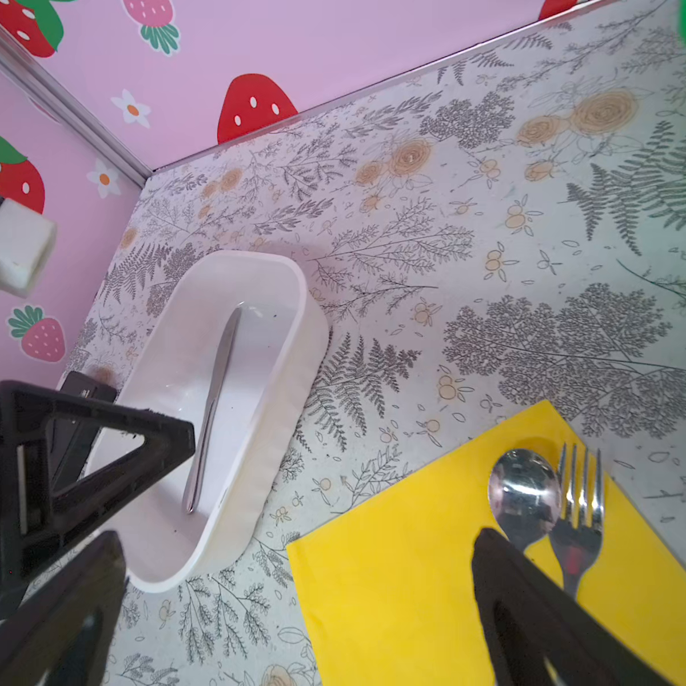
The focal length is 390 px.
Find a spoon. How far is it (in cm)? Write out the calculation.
Location: (523, 487)
Edges: (494, 516), (556, 475)
Size in pixels = sqrt((556 - 494)**2 + (516 - 475)**2) = 74 px
Physical size ~ 3.8 cm
Distance = focal length * physical size / size in pixels = 390 * 3.8 / 74 = 20.0 cm
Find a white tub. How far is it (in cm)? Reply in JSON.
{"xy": [176, 546], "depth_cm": 32.8}
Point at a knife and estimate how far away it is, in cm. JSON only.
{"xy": [192, 491], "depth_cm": 34.5}
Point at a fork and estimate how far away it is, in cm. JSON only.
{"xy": [577, 539], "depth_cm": 19.9}
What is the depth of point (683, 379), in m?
0.204
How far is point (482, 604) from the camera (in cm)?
9.1
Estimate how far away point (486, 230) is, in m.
0.298
